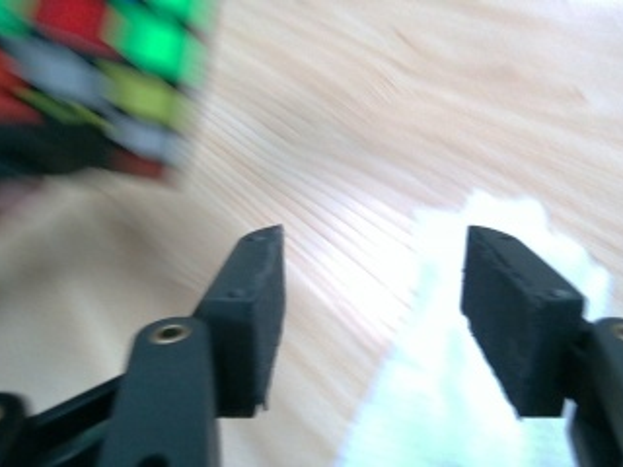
Estimate depth: the spot at pixel <82, 69>. Report lengths in inches. -> 4.3 inches
How far would I have to move to get from the spot at pixel <296, 349> to the spot at pixel <224, 90> in a straight line (inches)? -> 8.4 inches
What distance is the spot at pixel <296, 349> from the camera at (inches)? -> 7.4 inches
Depth to the spot at pixel <497, 359>, please. Report lengths in inches. -> 3.3 inches
How far is the spot at pixel <82, 69> located from the spot at pixel <456, 113> (inches)? -> 7.5 inches
distance from camera to the spot at pixel <224, 90> (inches)? -> 12.6 inches
Please estimate how far the spot at pixel <409, 106> lies from the spot at pixel <497, 359>. Report lengths in inches. -> 7.8 inches
